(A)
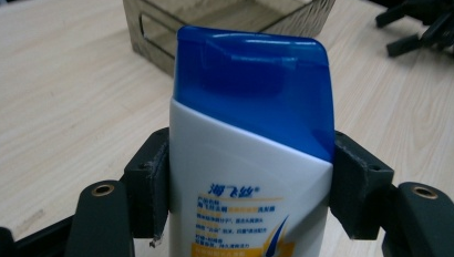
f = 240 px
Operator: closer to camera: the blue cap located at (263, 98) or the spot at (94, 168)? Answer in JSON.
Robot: {"estimate": "blue cap located at (263, 98)"}
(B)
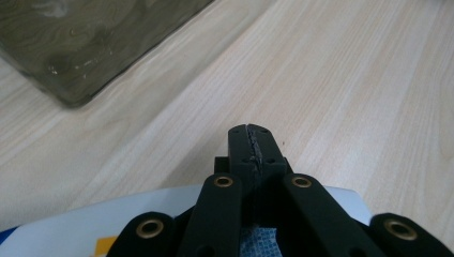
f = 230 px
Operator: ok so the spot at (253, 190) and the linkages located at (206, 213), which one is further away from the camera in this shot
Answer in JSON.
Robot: {"estimate": "spot at (253, 190)"}
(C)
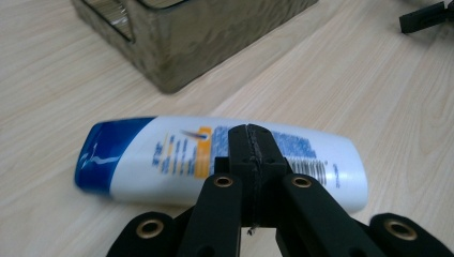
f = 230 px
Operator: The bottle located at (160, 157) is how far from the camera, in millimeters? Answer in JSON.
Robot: {"estimate_mm": 130}
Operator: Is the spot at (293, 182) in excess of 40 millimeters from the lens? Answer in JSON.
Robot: {"estimate": true}
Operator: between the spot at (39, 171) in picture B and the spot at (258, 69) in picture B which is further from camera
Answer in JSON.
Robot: {"estimate": "spot at (258, 69) in picture B"}
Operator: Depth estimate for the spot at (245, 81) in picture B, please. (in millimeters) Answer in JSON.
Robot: {"estimate_mm": 146}
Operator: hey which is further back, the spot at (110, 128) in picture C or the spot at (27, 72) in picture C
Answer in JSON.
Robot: {"estimate": "spot at (27, 72) in picture C"}
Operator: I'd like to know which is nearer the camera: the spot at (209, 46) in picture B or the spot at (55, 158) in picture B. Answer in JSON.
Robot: {"estimate": "spot at (55, 158) in picture B"}
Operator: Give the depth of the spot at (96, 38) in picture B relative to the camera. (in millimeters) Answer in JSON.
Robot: {"estimate_mm": 105}
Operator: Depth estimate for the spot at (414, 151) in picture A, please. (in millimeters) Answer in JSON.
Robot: {"estimate_mm": 259}
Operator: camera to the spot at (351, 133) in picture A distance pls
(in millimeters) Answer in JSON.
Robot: {"estimate_mm": 263}
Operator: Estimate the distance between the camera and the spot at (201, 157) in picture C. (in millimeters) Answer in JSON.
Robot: {"estimate_mm": 122}
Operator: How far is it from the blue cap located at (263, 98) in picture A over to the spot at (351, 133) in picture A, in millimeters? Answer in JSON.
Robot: {"estimate_mm": 234}
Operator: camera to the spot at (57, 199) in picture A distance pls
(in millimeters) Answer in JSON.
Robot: {"estimate_mm": 180}
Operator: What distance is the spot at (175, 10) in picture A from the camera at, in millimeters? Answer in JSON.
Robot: {"estimate_mm": 325}
